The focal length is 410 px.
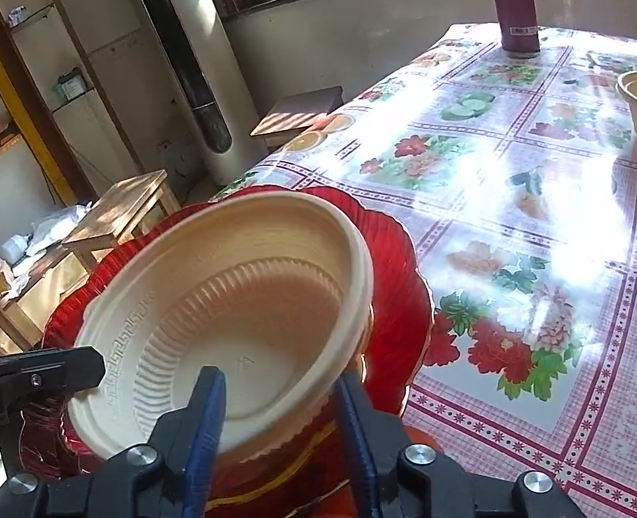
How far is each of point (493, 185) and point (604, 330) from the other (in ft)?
0.449

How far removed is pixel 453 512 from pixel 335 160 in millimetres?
306

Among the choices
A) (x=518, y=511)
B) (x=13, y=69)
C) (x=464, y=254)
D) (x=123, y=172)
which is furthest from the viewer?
(x=123, y=172)

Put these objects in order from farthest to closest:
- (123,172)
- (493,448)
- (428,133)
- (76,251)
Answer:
(123,172) → (76,251) → (428,133) → (493,448)

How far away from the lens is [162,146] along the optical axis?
6.419 feet

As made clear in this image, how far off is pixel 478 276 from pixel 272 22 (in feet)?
6.058

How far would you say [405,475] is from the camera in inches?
2.97

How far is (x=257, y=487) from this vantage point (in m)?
0.114

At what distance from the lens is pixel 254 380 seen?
0.170 m

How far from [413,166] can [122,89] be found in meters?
1.880

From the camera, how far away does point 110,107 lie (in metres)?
1.624

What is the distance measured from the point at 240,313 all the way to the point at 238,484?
9.3cm

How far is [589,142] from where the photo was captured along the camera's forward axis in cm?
27.5

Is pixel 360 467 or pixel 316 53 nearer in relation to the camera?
pixel 360 467

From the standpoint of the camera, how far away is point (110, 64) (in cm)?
160.0

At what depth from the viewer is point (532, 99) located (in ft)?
1.175

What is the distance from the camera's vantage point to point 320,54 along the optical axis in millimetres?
1645

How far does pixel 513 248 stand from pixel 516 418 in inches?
4.16

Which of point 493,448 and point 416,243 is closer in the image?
point 493,448

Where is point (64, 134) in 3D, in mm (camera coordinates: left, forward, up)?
(1165, 1556, 598)

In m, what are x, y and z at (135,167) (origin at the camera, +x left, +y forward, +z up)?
(0.892, 1.818, 0.460)

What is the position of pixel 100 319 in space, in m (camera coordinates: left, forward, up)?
(0.109, 0.181, -0.030)

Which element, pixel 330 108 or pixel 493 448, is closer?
pixel 493 448
